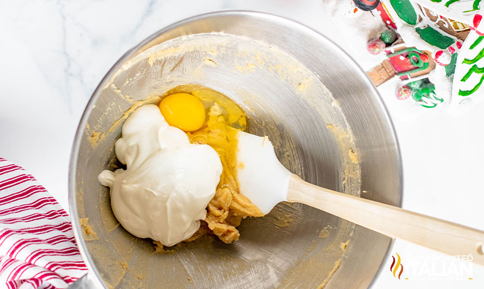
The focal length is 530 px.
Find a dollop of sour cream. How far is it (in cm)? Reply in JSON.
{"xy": [160, 179], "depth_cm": 41.9}
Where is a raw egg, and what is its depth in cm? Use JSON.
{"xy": [183, 111], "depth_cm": 44.6}
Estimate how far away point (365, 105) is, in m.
0.404
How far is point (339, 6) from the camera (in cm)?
48.6
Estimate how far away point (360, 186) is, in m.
0.433
